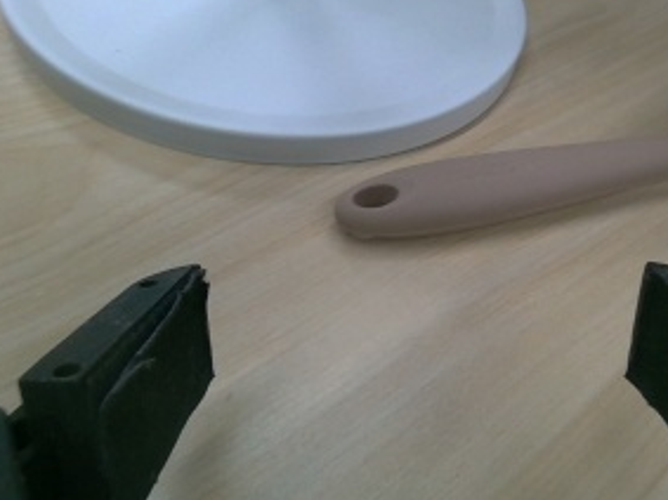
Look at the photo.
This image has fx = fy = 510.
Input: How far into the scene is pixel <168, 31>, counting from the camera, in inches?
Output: 7.3
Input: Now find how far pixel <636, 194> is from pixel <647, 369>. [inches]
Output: 4.6
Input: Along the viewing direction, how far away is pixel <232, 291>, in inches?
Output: 5.5
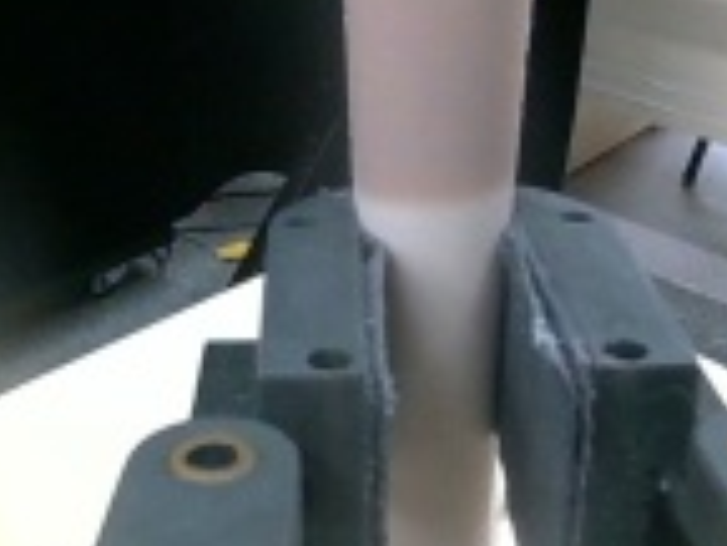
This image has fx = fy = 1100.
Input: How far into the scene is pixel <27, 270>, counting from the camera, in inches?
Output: 51.5
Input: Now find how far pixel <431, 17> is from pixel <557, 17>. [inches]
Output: 54.1
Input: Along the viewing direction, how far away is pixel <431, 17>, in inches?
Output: 3.3
